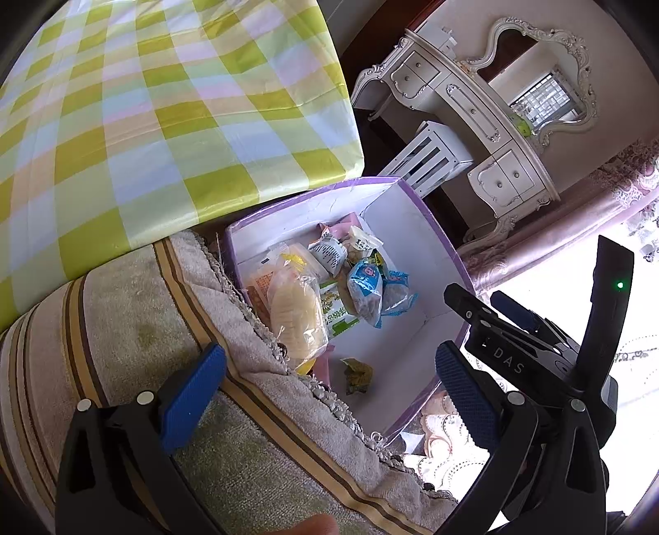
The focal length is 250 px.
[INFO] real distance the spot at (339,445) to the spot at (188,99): 12.9 in
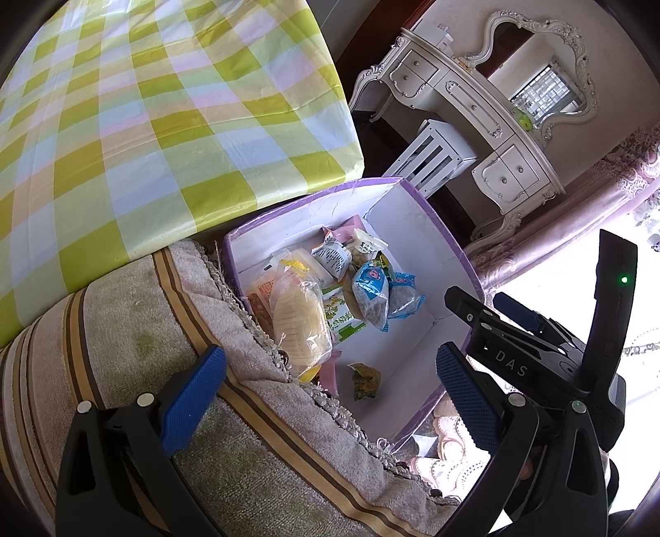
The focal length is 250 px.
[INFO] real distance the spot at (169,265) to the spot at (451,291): 8.1 in
